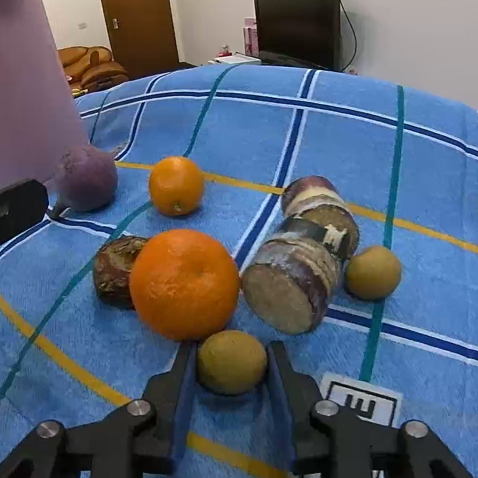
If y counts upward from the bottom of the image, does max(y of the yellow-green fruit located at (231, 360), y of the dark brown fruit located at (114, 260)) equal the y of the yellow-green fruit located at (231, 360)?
no
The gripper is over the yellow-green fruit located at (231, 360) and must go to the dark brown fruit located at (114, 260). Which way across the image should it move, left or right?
left
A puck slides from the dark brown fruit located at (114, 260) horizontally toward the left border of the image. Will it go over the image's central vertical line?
no
